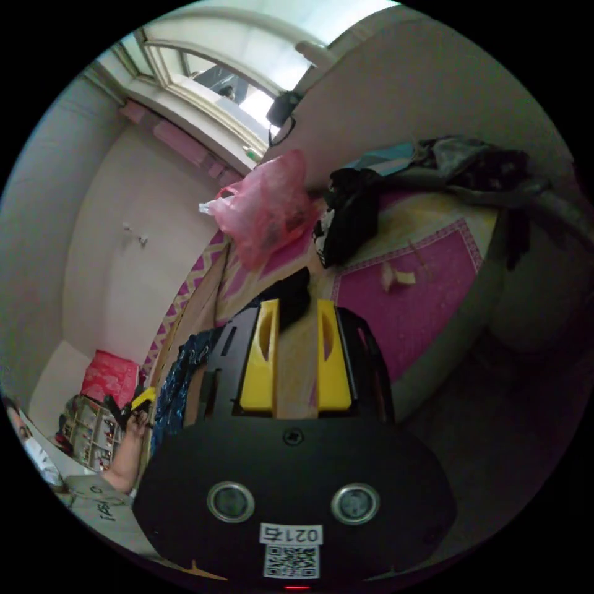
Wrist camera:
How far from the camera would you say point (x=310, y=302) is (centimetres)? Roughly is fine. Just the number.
32
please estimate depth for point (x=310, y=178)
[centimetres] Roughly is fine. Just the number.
54
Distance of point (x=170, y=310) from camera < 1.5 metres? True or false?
False
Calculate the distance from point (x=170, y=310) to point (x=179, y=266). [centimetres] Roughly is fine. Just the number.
72
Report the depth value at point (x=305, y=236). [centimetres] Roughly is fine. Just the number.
50
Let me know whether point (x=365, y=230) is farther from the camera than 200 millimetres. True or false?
True
